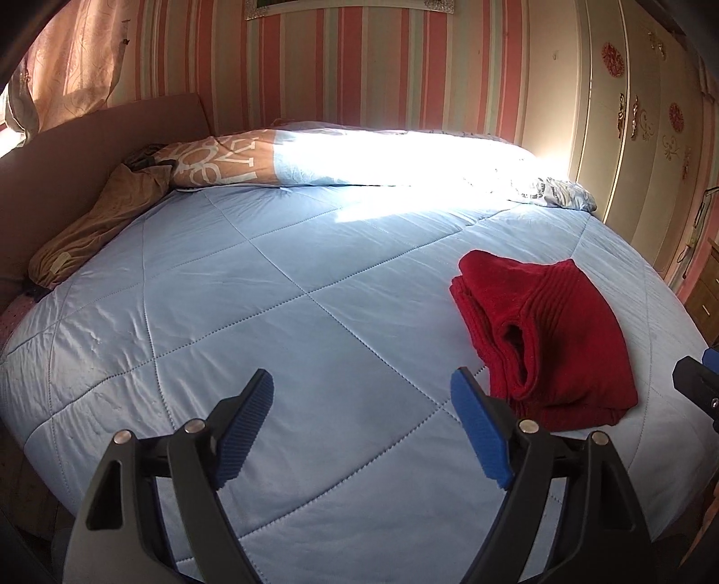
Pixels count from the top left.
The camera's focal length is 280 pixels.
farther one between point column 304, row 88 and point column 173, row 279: Point column 304, row 88.
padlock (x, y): No padlock in view.
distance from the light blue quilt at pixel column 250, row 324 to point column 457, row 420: 10.9 inches.
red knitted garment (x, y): column 548, row 341
